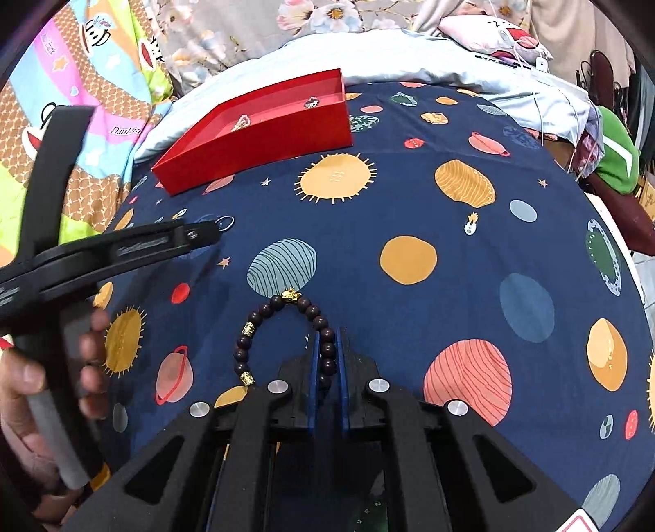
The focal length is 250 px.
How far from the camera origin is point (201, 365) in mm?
135

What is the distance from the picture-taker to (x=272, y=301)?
0.145 meters

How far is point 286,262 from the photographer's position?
164 millimetres

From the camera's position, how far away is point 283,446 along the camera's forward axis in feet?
0.329

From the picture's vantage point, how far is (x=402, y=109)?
273 mm

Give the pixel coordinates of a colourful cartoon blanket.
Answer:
[82, 94]

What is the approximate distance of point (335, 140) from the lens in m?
0.223

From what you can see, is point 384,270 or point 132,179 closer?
point 384,270

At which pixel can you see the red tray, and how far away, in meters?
(262,143), 0.225 meters

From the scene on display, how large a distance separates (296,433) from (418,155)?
22.6 cm

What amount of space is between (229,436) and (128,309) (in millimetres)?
197

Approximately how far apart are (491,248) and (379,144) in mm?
153

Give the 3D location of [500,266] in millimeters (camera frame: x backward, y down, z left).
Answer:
(-127, -6, -103)

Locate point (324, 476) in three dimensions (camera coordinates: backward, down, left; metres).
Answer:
(-0.089, 0.091, 0.002)

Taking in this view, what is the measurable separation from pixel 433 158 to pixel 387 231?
3.88 inches

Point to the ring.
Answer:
(224, 223)

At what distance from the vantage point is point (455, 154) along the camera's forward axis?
19.5 centimetres

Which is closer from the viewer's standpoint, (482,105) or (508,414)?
(508,414)

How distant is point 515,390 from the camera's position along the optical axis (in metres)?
0.089

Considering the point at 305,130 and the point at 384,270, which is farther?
the point at 305,130

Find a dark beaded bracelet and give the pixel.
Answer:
(262, 327)
